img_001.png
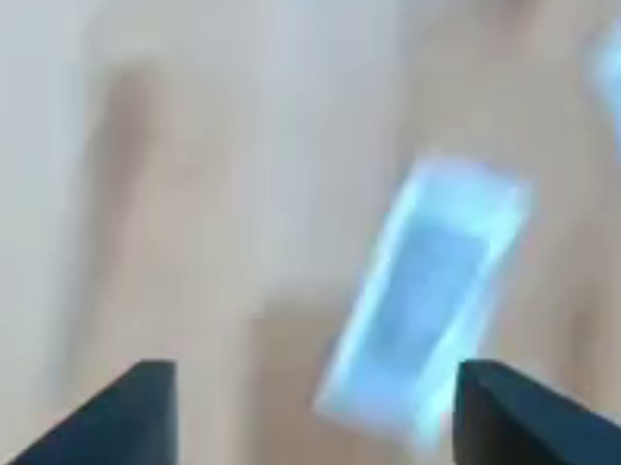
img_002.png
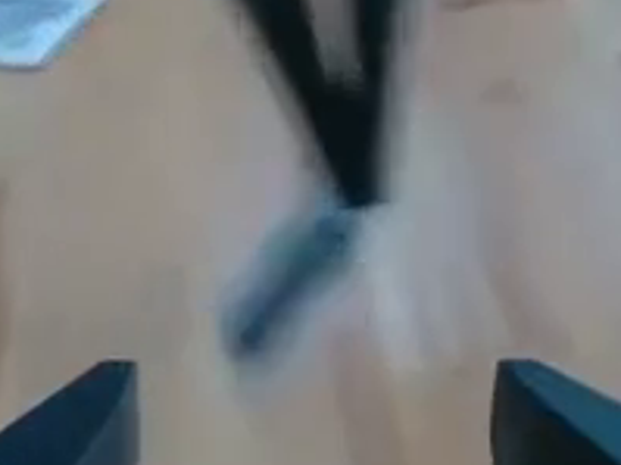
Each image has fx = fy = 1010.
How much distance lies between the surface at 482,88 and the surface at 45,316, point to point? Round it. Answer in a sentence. My estimate is 6 inches.
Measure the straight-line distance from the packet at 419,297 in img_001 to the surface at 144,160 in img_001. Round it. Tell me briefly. Approximately 3 inches.
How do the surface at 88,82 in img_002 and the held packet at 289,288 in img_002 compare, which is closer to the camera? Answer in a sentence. It looks like the held packet at 289,288 in img_002 is nearer.
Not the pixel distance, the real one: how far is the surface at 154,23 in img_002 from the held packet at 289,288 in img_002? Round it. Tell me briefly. Best guess: 6 inches.
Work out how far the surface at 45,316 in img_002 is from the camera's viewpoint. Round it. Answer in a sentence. It's about 10 inches away.
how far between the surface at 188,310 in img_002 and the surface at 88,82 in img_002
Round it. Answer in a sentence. My estimate is 5 inches.
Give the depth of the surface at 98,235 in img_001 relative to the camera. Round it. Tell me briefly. Around 10 inches.
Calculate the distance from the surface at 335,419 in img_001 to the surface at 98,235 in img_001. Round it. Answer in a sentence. The distance is about 3 inches.
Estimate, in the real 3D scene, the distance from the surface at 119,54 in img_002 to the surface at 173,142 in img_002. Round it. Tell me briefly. roughly 2 inches
